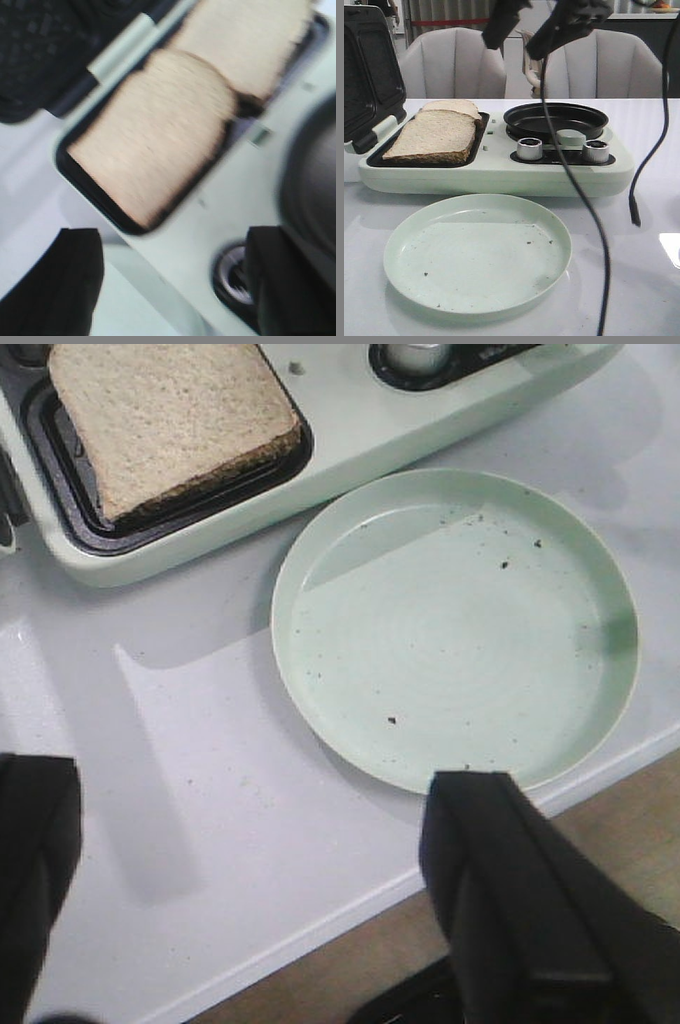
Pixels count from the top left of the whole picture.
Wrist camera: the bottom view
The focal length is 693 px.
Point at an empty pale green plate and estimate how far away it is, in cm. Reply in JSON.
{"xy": [456, 627], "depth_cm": 37.2}
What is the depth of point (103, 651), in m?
0.386
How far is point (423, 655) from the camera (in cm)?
36.8
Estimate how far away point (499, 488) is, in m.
0.389
